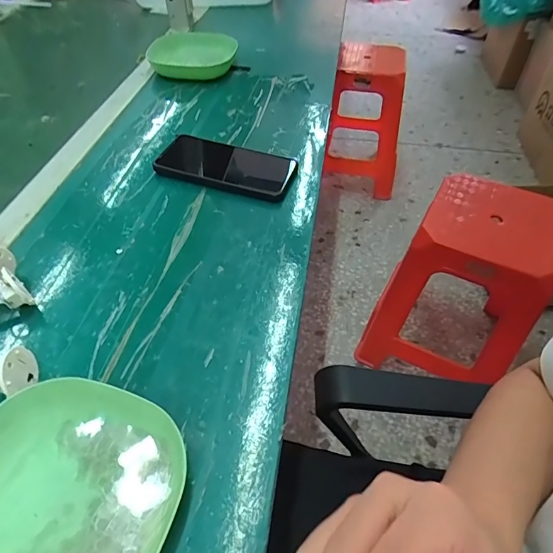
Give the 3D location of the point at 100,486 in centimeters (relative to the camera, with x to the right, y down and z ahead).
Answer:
(-11.4, 13.6, 26.3)

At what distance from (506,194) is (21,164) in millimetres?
942

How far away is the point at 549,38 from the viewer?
5.198 feet

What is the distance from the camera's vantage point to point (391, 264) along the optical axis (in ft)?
4.60

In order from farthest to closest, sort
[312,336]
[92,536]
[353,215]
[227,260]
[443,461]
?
1. [353,215]
2. [312,336]
3. [443,461]
4. [227,260]
5. [92,536]

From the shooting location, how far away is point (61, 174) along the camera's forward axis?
0.50 metres

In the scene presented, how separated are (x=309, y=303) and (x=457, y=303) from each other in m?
0.47

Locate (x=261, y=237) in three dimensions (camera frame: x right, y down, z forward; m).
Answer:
(-0.016, -0.041, 0.424)

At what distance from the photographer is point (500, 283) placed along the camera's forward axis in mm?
808

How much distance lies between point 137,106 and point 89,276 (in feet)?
1.14

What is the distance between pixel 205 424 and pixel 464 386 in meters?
0.34

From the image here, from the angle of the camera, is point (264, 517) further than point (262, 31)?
No

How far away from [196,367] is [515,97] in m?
2.46

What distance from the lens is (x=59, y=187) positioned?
47.7 cm

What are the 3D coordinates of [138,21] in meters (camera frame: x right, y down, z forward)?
(-0.310, -0.573, 0.913)

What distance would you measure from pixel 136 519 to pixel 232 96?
58.6cm

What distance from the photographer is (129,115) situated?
59.8 cm

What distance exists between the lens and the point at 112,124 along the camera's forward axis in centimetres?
58.4

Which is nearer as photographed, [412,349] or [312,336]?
[412,349]

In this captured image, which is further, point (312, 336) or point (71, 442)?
point (312, 336)

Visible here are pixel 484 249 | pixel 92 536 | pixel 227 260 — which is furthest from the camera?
pixel 484 249

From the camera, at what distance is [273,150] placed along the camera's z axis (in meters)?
0.54

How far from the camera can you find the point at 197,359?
33.1 cm
